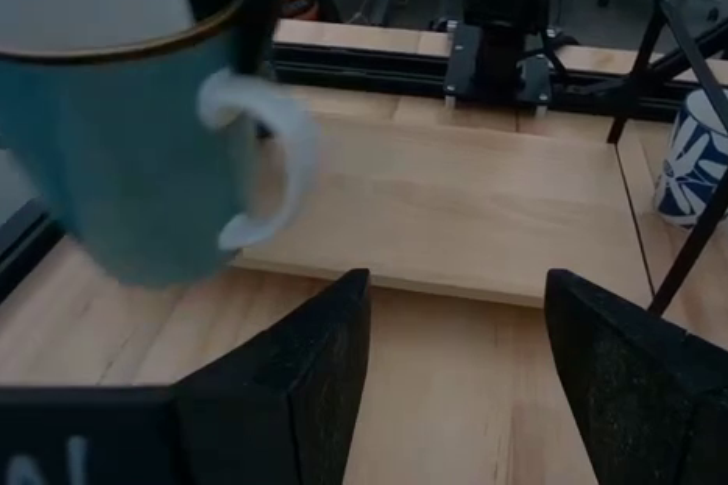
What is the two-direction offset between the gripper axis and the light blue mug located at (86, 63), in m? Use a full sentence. To center the light blue mug located at (86, 63) on the tool axis, the gripper moves 0.103 meters left and 0.046 meters up.
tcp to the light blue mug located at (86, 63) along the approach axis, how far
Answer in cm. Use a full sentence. The forward distance from the fingertips along the tool axis to the light blue mug located at (86, 63) is 4.7 centimeters.
